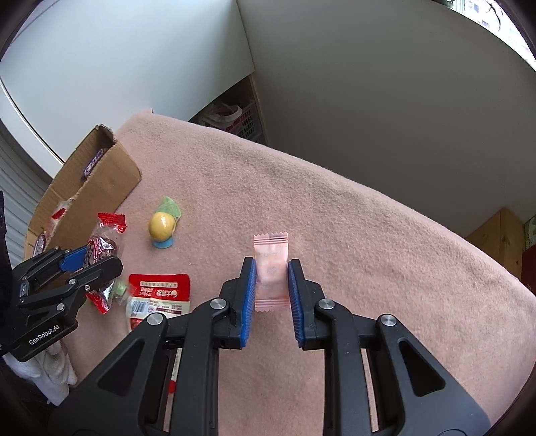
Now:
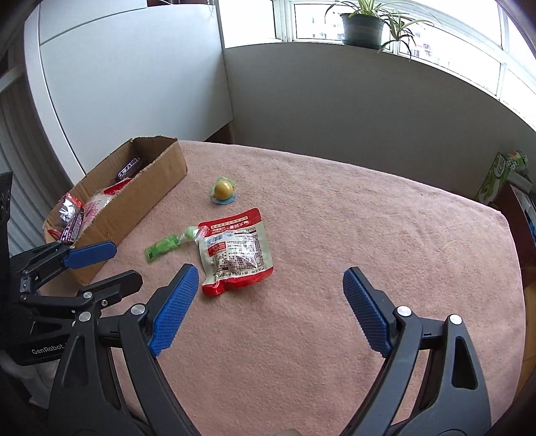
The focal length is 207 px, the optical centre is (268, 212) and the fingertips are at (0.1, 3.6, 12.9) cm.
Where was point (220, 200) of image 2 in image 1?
[156, 240]
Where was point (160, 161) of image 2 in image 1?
[94, 177]
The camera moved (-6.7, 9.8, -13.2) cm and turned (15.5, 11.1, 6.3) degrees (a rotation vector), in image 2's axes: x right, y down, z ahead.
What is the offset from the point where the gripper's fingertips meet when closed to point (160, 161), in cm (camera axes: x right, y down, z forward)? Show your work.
In image 1: (94, 177)
Lens distortion: too large to triangulate
Estimated depth ≈ 25.5 cm
Right of the camera ≈ -15.1 cm
Down from the camera ≈ -7.0 cm
Offset = (right, down, depth) - fingertips = (-15.1, -7.0, 25.5) - (0.1, 3.6, 12.9) = (-15.2, -10.6, 12.6) cm
Would the fingertips close on that exact spot? no
